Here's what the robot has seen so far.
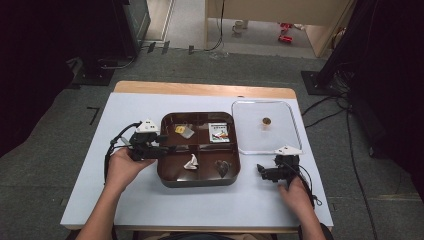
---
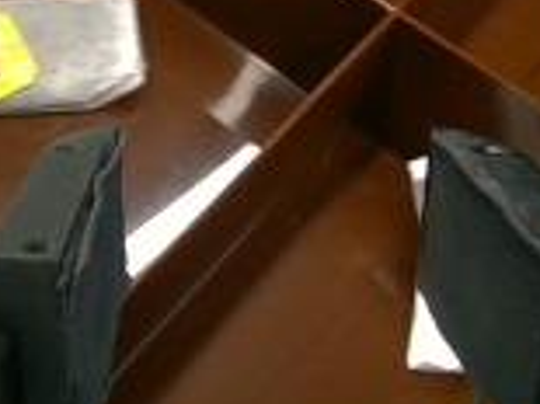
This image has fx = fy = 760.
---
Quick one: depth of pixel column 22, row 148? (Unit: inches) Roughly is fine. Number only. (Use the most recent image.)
8
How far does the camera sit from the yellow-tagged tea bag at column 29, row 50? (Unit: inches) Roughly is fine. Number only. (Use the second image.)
8
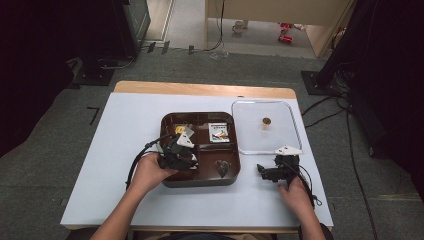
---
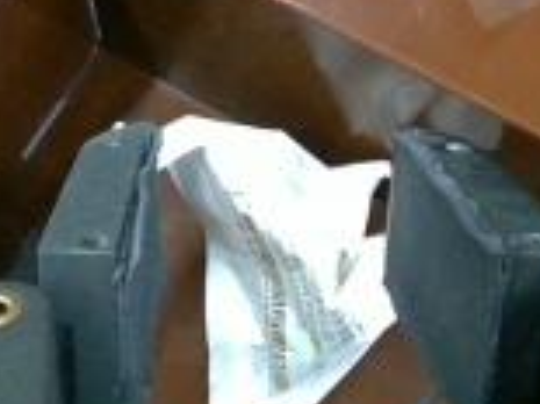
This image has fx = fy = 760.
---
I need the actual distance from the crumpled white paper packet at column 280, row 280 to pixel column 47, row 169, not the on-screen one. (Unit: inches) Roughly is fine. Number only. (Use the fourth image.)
2
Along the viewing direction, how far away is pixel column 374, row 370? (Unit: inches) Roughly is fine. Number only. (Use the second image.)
8
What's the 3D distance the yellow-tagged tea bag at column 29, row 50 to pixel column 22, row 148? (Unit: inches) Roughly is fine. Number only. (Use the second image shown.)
1
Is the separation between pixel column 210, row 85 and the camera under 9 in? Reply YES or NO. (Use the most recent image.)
YES
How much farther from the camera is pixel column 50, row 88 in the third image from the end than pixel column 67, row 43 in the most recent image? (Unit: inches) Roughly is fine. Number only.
3
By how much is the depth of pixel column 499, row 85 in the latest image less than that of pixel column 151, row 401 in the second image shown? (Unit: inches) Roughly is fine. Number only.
1
